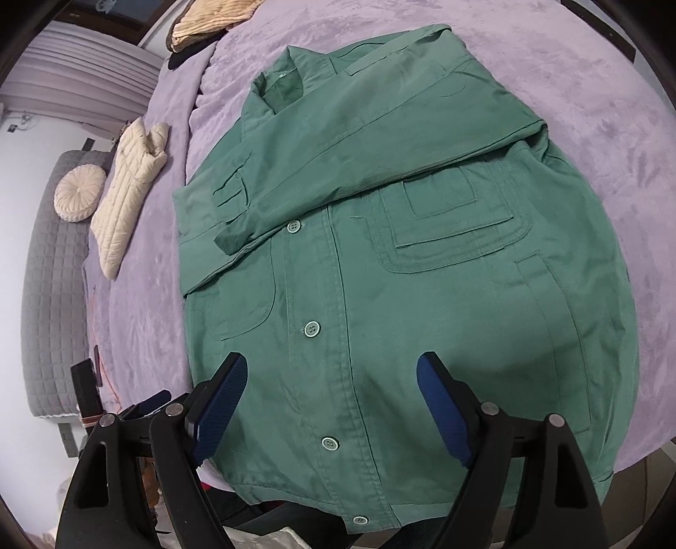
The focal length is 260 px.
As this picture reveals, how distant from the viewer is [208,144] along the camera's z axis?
40.0cm

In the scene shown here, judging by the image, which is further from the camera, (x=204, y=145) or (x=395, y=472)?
(x=204, y=145)

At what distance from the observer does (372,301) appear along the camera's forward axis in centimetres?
19.0

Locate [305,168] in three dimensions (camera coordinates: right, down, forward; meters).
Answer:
(-0.028, -0.124, 0.254)

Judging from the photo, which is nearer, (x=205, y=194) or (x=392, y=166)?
(x=392, y=166)

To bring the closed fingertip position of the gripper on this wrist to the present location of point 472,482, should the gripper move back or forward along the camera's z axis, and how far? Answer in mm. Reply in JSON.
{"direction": "back", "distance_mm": 85}

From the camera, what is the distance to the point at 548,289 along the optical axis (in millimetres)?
121

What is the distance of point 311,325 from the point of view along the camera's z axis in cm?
20.9

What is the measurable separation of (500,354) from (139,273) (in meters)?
0.642

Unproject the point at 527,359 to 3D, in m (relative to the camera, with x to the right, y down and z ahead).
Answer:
(0.123, 0.047, 0.122)

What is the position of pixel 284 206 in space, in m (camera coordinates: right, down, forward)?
(-0.050, -0.082, 0.258)

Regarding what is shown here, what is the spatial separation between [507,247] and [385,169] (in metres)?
0.120

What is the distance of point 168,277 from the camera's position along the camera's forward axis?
399 mm

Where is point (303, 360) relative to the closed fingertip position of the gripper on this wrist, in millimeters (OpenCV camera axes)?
(-25, 26, 75)

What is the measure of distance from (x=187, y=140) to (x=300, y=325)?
540 millimetres

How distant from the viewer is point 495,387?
0.429 feet

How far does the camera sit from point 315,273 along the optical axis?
0.222 meters

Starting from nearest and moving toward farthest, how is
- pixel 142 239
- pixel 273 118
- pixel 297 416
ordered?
pixel 297 416
pixel 273 118
pixel 142 239

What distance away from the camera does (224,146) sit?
1.139ft

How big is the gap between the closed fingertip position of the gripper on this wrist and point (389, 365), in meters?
0.061

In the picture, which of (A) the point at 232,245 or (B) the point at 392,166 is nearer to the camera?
(B) the point at 392,166

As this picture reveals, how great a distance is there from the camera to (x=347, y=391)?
0.180 metres

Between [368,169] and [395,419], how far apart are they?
0.206 m

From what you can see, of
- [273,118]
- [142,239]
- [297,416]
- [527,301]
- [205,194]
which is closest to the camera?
[527,301]

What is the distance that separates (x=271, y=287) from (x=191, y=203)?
10.08 inches

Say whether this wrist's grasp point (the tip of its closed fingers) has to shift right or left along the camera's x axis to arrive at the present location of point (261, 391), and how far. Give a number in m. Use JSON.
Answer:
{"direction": "left", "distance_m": 0.070}

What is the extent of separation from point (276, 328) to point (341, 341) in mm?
71
